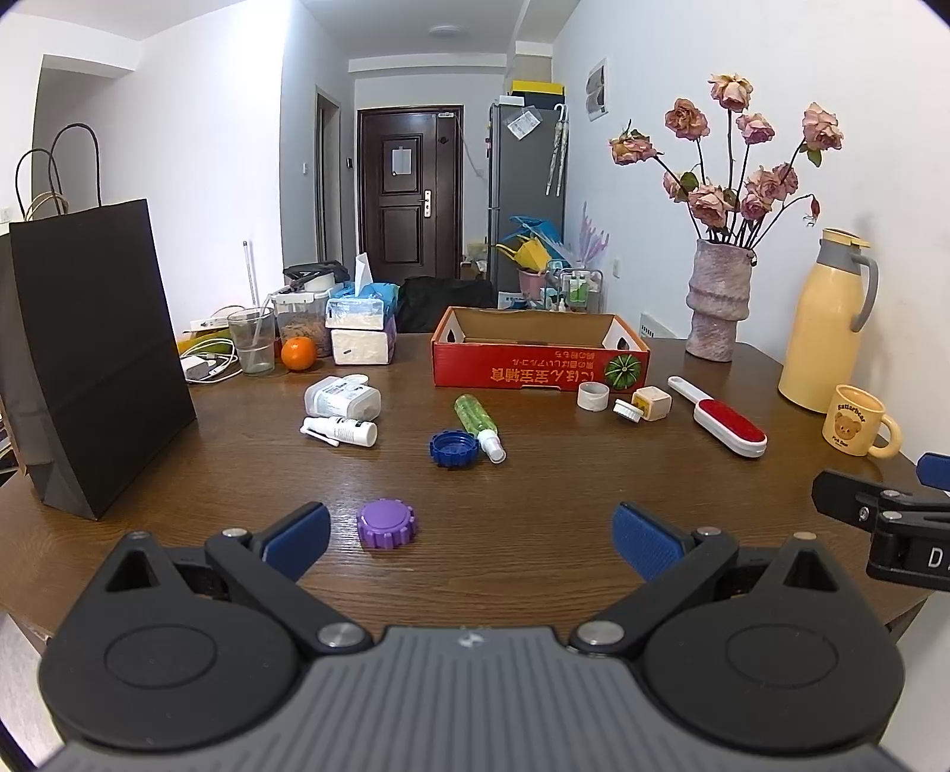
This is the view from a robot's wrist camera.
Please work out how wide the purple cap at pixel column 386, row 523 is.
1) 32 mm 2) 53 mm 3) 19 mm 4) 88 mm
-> 2
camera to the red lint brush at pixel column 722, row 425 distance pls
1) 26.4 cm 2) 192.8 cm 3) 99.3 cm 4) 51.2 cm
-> 4
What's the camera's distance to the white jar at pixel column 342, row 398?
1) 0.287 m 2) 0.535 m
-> 2
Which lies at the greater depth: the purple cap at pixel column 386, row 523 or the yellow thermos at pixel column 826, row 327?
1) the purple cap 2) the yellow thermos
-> 2
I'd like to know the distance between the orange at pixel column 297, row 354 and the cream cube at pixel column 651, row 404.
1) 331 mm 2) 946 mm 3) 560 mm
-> 3
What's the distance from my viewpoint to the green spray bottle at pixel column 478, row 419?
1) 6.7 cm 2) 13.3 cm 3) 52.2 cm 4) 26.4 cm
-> 3
